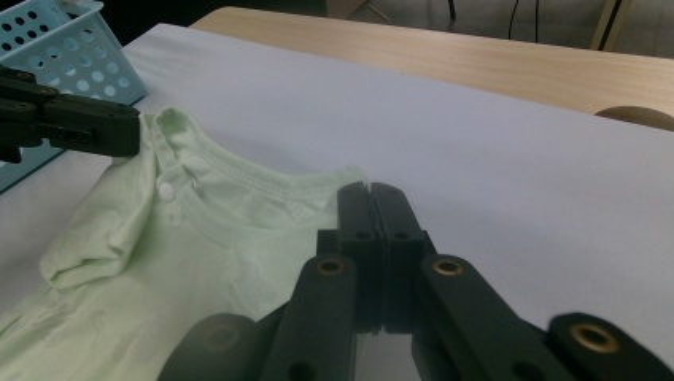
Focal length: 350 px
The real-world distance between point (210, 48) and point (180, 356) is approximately 401 mm.
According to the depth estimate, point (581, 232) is 159 mm from the camera.
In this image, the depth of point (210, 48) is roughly 386 mm.
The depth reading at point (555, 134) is 199 mm.
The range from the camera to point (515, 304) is 146 mm.
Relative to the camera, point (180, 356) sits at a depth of 50 mm.
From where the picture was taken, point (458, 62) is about 301 mm away.
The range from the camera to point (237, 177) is 189 mm.
